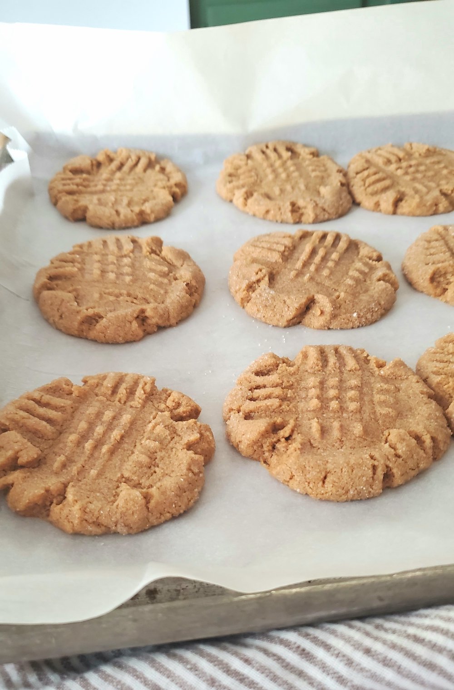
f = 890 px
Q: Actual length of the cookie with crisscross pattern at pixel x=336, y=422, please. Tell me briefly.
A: About 2.9 inches.
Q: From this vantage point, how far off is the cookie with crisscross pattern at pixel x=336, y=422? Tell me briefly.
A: 11.3 inches or so.
